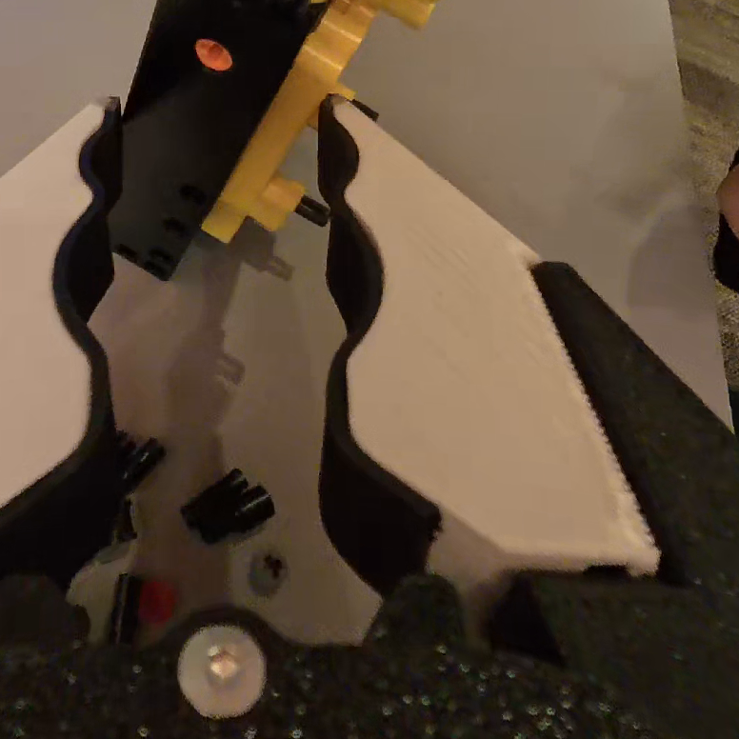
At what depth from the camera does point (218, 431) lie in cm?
18.9

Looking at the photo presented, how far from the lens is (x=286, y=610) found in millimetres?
186

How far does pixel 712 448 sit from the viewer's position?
8.3 centimetres

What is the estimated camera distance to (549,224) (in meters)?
0.260

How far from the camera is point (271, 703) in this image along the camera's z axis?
5.7cm
